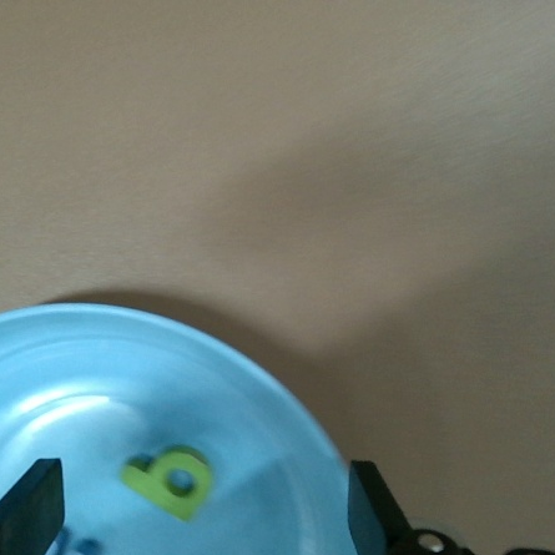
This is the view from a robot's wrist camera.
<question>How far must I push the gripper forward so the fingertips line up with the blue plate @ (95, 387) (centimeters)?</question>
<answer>About 2.4 centimetres.</answer>
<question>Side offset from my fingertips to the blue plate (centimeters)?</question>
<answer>Left: 4.4 centimetres.</answer>
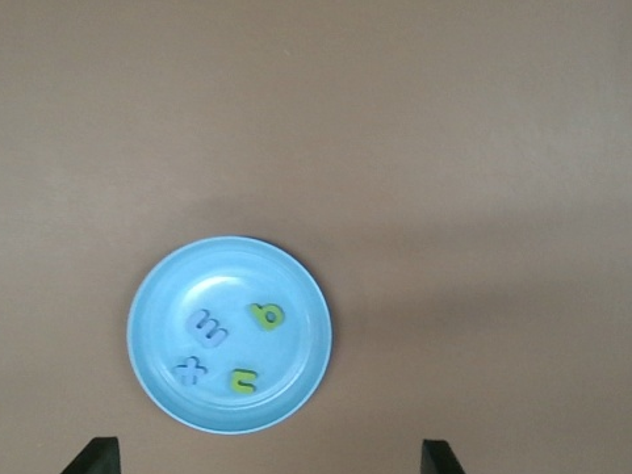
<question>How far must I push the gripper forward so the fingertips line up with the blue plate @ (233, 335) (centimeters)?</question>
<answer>About 35.8 centimetres.</answer>
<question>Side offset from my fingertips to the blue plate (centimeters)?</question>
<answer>Left: 6.1 centimetres.</answer>
